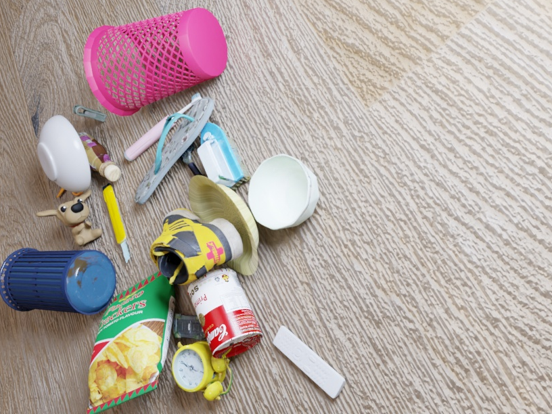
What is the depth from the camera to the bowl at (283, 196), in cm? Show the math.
Opposite edges: (282, 153), (282, 229)
Physical span parallel to the image plane ≈ 11.8 cm
Apparent span = 229 − 153 = 76 px
Focal length ≈ 620 px
Distance = focal length × physical span / apparent span = 620 × 11.8 / 76 = 96.3 cm
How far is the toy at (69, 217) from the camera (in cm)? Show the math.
Opposite edges: (36, 215), (92, 190)
Physical span parallel to the image plane ≈ 13.2 cm
Apparent span = √((92 − 36)² + (215 − 190)²) = 61 px
Distance = focal length × physical span / apparent span = 620 × 13.2 / 61 = 134.2 cm
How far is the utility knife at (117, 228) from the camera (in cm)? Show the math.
Opposite edges: (106, 185), (128, 261)
Physical span parallel to the image plane ≈ 16.6 cm
Apparent span = √((128 − 106)² + (261 − 185)²) = 79 px
Distance = focal length × physical span / apparent span = 620 × 16.6 / 79 = 130.3 cm
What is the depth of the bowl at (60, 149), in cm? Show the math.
Opposite edges: (51, 116), (82, 192)
Physical span parallel to the image plane ≈ 17.8 cm
Apparent span = √((82 − 51)² + (192 − 116)²) = 82 px
Distance = focal length × physical span / apparent span = 620 × 17.8 / 82 = 134.6 cm
